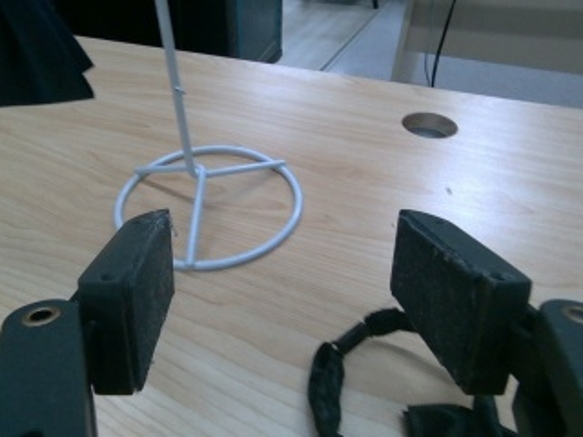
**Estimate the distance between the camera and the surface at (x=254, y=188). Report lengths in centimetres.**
30.3

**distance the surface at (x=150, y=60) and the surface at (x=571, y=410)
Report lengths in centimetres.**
53.9

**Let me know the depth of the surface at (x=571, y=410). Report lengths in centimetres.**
5.5

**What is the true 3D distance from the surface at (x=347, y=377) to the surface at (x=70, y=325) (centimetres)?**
16.3

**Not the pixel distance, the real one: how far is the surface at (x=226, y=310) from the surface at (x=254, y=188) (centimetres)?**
11.1

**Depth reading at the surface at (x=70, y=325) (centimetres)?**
6.0

